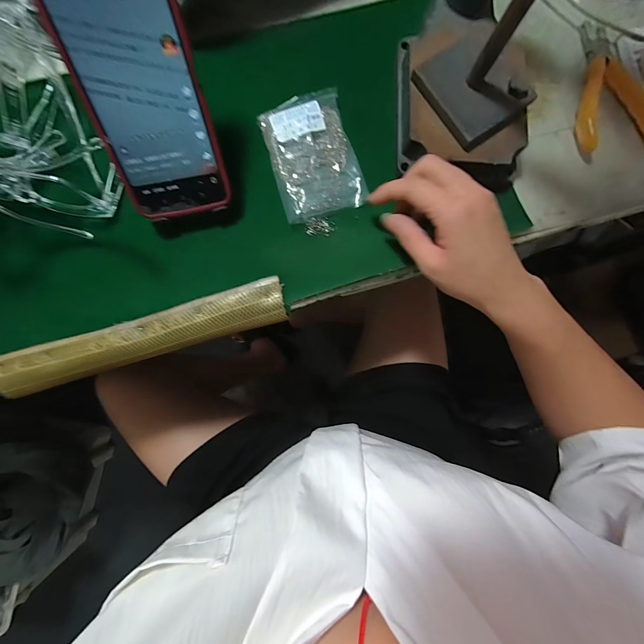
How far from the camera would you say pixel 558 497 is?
25.8 centimetres

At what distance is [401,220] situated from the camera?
0.25 metres

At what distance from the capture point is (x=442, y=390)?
1.550ft

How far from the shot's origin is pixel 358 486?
7.90 inches

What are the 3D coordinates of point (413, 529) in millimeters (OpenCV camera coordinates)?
(53, 120, 173)

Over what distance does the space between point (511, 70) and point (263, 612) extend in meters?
0.42

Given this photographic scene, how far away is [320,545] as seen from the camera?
15.8cm

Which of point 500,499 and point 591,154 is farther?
point 591,154

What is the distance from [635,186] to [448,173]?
22.8cm

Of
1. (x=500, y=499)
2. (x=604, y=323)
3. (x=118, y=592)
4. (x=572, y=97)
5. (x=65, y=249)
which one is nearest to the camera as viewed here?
(x=118, y=592)

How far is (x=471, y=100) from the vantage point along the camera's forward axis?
0.850 feet

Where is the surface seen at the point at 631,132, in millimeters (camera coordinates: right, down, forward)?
(315, -193, 305)

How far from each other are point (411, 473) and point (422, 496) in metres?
0.02

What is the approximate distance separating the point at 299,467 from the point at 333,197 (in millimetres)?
237

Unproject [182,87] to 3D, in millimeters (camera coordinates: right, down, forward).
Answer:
(-100, -169, 216)

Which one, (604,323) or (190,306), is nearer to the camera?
(190,306)

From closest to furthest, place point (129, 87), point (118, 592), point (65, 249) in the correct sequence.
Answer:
1. point (118, 592)
2. point (129, 87)
3. point (65, 249)

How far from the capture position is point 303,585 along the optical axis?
0.15 metres

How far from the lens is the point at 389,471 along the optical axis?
208mm

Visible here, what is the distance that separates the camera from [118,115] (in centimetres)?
21.8

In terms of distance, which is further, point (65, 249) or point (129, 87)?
point (65, 249)

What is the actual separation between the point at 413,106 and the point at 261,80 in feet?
0.56

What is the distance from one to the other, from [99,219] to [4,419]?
69.3cm
